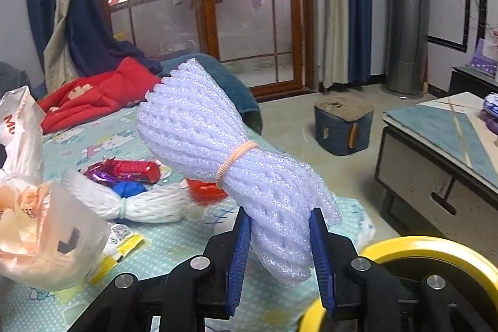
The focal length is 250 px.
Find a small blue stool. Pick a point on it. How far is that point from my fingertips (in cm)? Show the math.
Where the fingertips would meet: at (281, 223), depth ≈ 12.9 cm
Small blue stool: at (342, 119), depth ≈ 121.9 cm
Forward = object depth − fingertip depth = 121.9 − 12.9 = 109.0 cm
Right of the fingertips ≈ 31.0 cm
Down from the fingertips ≈ -20.2 cm
Total distance = √(forward² + right² + down²) = √(109.0² + 31.0² + (-20.2)²) = 115.1 cm
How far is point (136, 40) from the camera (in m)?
1.503
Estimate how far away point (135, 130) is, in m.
0.453
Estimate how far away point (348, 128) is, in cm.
124.0
